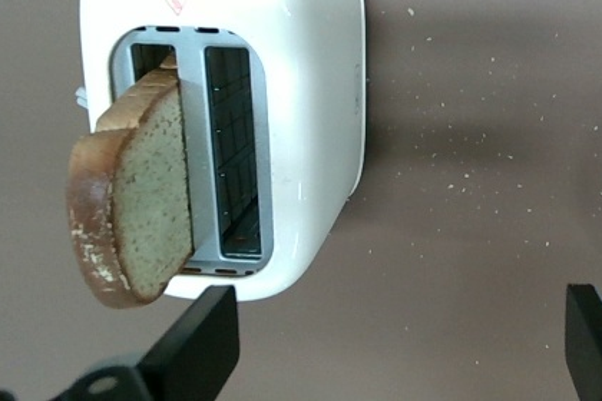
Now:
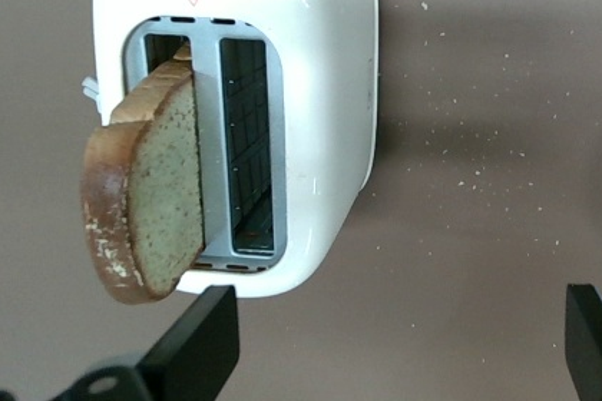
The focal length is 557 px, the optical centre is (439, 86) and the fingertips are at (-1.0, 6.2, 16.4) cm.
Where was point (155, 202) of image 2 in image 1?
[141, 207]
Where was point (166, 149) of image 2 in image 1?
[152, 156]
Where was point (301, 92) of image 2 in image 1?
[285, 98]
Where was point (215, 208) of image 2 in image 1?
[203, 213]
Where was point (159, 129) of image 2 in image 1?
[145, 136]
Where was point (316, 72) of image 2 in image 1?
[299, 78]
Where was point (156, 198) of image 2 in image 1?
[143, 203]
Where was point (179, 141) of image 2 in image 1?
[166, 147]
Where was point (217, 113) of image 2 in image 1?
[203, 120]
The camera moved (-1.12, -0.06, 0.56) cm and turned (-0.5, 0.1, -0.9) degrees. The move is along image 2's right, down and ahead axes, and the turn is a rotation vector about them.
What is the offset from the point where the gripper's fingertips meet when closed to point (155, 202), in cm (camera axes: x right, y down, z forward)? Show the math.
Same point in image 1: (141, 207)
Lens distortion: small
Without the rotation = (141, 207) rotated by (0.5, -0.1, 0.9) degrees = (138, 197)
Disparity in x = 138 - 155 = -17 px
Pixels from centre = 138 - 439 = -301 px
Depth = (focal length · move right - pixels from centre · move ahead) / disparity = (557 · (-1.12) - (-301) · 0.56) / (-17) = (-623.84 - (-168.56)) / (-17) = -455.28 / (-17) = 26.8 cm
Right of the camera = (x - centre x) · depth / focal length = (155 - 439) · 26.8 / 557 = -13.7 cm
Down from the camera = (y - centre y) · depth / focal length = (202 - 86) · 26.8 / 557 = 5.6 cm
Offset = (right, down, depth) - fingertips = (-13.7, 5.6, 26.8) - (-1.0, 6.2, 16.4) = (-12.7, -0.6, 10.4) cm
Between the fingers? no
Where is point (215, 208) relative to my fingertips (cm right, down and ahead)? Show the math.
Same point in image 1: (203, 213)
Lens distortion: small
Without the rotation = (203, 213) rotated by (0.5, -0.1, 0.9) degrees = (200, 204)
Disparity in x = 200 - 215 = -15 px
Pixels from centre = 200 - 439 = -239 px
Depth = (focal length · move right - pixels from centre · move ahead) / disparity = (557 · (-1.12) - (-239) · 0.56) / (-15) = (-623.84 - (-133.84)) / (-15) = -490 / (-15) = 32.7 cm
Right of the camera = (x - centre x) · depth / focal length = (215 - 439) · 32.7 / 557 = -13.2 cm
Down from the camera = (y - centre y) · depth / focal length = (208 - 86) · 32.7 / 557 = 7.2 cm
Offset = (right, down, depth) - fingertips = (-13.2, 7.2, 32.7) - (-1.0, 6.2, 16.4) = (-12.2, 1.0, 16.3) cm
Between the fingers? no
